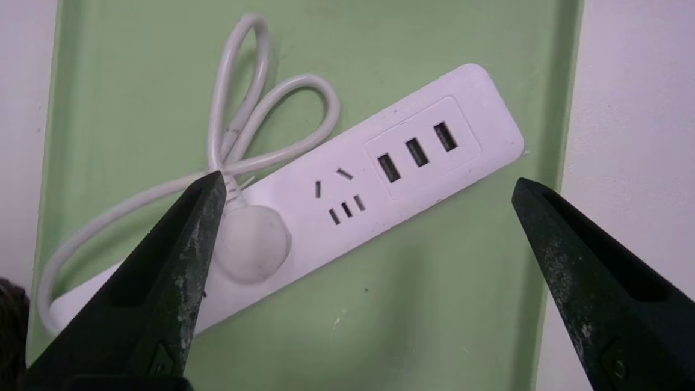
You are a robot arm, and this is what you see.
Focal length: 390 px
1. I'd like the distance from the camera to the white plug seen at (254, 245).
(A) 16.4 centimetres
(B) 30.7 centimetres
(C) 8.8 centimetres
A
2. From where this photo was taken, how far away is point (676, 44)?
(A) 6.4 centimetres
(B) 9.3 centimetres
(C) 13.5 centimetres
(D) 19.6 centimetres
D
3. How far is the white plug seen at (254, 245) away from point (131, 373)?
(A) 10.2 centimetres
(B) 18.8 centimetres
A
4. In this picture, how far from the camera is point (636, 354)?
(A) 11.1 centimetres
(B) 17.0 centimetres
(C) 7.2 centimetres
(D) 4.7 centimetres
C
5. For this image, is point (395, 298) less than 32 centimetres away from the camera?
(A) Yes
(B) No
A
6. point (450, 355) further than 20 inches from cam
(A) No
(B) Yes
A
